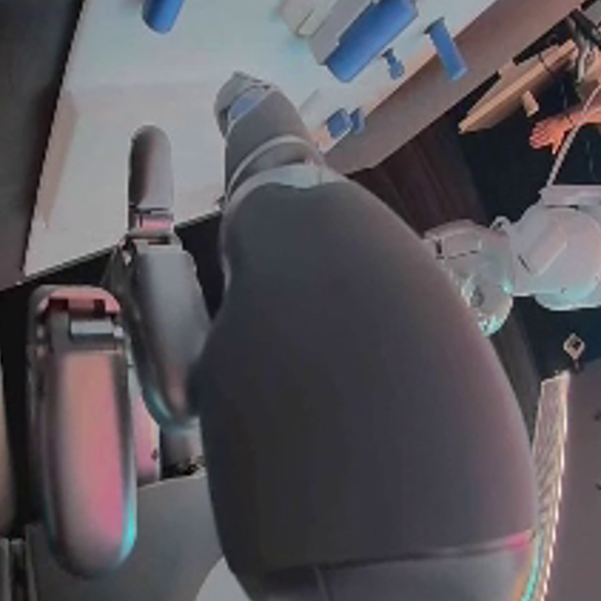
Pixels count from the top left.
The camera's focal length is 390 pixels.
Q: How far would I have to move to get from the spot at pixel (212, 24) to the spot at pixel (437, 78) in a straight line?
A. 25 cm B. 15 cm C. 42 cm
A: C
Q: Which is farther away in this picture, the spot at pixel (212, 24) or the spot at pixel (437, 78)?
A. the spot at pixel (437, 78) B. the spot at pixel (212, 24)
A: A
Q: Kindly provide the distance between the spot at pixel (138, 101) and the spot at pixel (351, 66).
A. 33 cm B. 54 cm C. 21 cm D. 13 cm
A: D
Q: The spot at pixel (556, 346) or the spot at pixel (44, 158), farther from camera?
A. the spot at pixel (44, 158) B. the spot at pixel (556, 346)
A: B
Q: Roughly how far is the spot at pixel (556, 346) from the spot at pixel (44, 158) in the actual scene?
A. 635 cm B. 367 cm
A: B
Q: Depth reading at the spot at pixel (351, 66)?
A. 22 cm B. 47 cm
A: A
